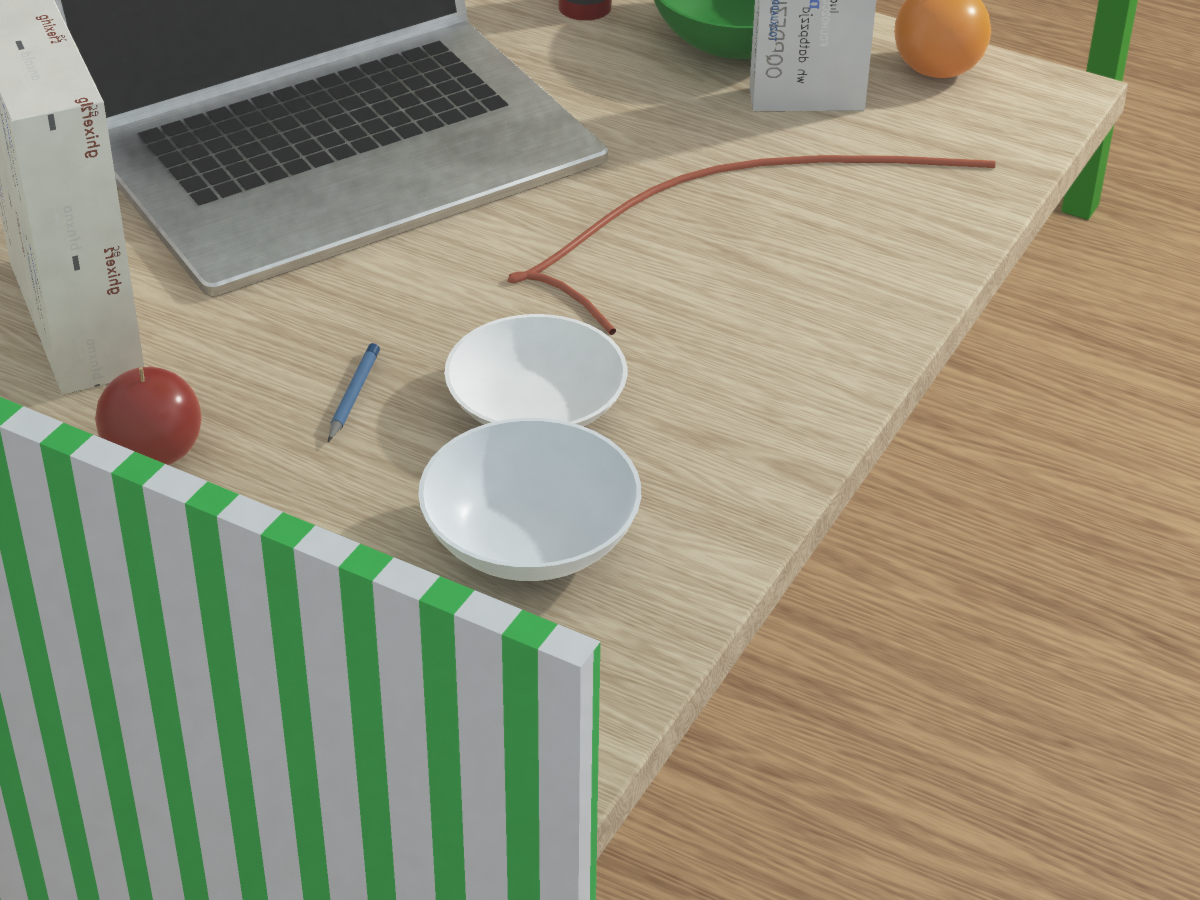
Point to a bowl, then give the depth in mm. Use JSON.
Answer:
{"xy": [530, 497], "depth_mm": 1447}

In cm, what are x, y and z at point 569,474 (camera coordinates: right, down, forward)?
(-1.9, 1.6, 144.8)

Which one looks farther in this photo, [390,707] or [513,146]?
[513,146]

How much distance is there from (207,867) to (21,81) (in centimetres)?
50.1

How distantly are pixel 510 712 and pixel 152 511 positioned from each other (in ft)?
0.74

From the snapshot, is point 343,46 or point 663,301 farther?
point 343,46

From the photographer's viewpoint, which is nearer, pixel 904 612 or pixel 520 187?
pixel 520 187

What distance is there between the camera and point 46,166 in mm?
1411

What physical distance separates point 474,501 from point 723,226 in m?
0.36

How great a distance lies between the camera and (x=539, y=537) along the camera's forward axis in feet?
4.66

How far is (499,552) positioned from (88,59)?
1.882ft

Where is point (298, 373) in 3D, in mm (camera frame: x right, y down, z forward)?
(-204, -52, 1545)

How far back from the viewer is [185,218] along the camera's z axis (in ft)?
5.44

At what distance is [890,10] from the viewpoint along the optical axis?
11.578ft

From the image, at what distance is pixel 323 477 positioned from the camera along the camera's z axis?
1.47 m

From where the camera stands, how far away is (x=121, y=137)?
5.698 feet

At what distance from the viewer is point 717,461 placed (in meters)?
1.48

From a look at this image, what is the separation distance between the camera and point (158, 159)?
1.72 meters
